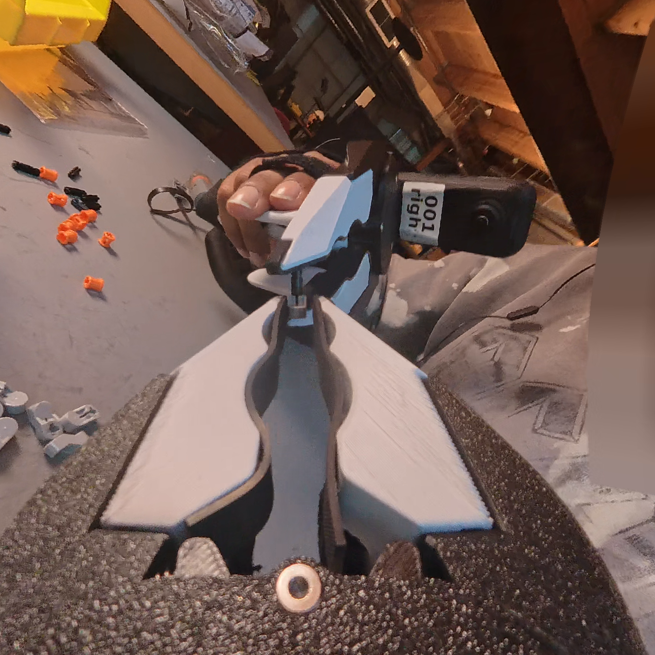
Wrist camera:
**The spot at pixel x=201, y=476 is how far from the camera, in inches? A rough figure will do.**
3

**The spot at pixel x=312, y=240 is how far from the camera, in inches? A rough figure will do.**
6

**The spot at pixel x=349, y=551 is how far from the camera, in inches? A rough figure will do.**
8

